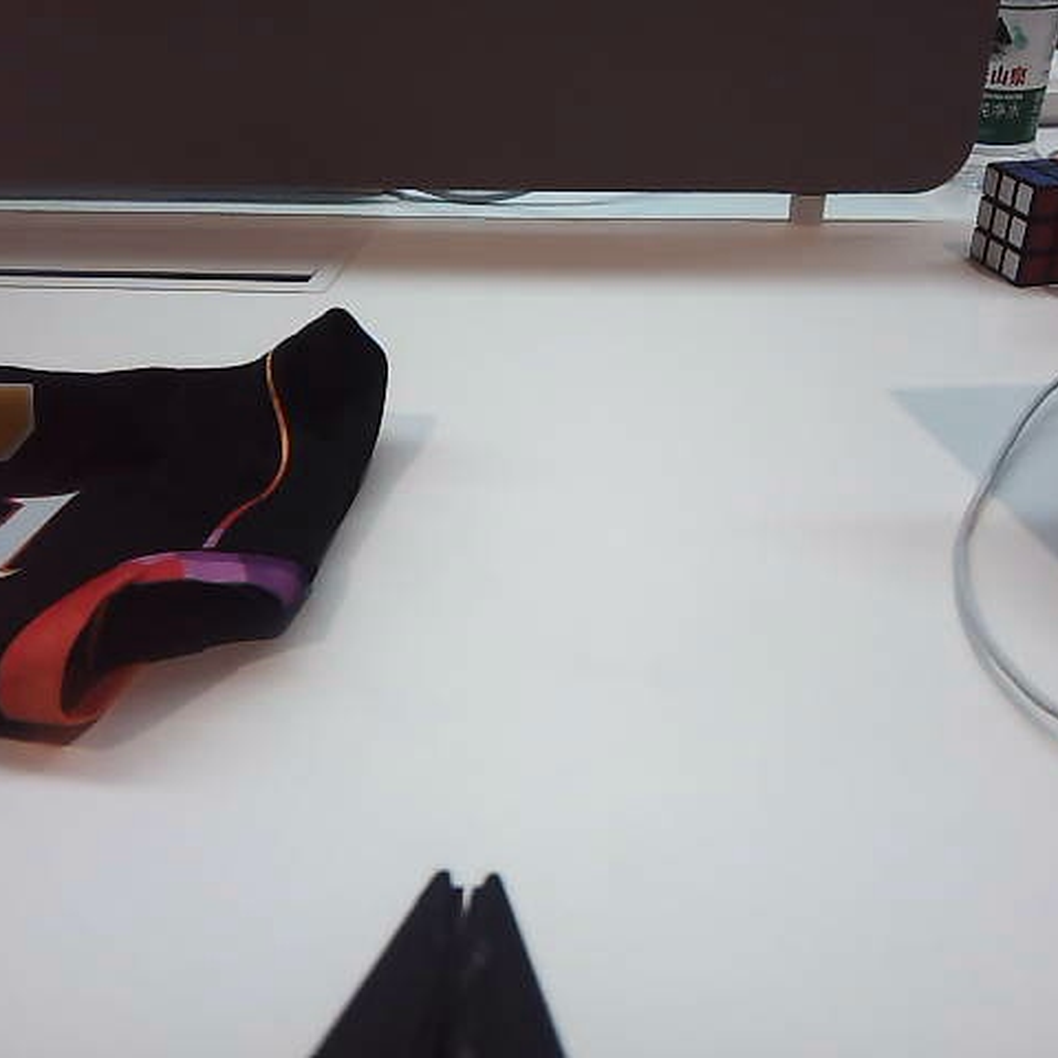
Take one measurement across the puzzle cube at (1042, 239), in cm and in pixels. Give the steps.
Real size: about 8.2 cm
Opposite edges: (1042, 159), (1042, 283)
Size in pixels = 283 - 159 = 124 px
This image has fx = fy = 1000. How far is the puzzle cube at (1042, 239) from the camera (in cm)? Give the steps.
Distance from the camera = focal length * real size / size in pixels = 1000 * 8.2 / 124 = 66.1 cm
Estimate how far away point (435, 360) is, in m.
0.53
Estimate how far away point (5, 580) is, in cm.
34.0
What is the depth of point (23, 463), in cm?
40.8
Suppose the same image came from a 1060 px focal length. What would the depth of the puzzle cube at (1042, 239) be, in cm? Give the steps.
Distance from the camera = focal length * real size / size in pixels = 1060 * 8.2 / 124 = 70.1 cm
